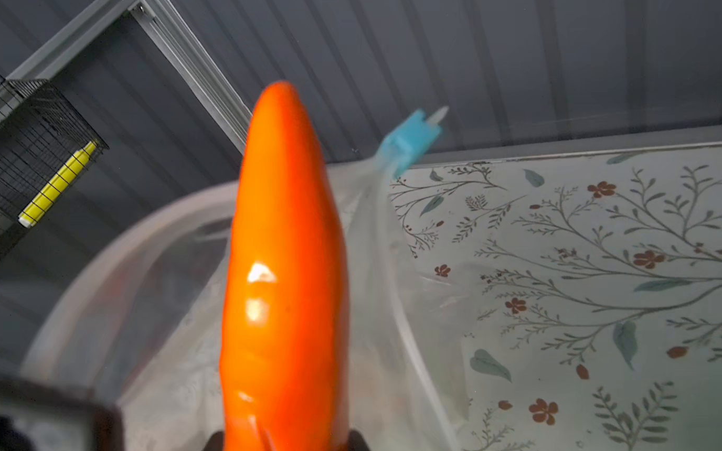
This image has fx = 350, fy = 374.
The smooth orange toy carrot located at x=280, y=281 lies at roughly 6.6 cm from the camera.
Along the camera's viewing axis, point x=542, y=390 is 27.7 cm out.
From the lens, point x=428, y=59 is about 44.1 cm away.
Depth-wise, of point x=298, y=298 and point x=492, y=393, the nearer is point x=298, y=298.
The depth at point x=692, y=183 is 33.3 cm.
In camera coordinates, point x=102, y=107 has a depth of 48.8 cm.
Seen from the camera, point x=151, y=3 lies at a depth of 51.9 cm.
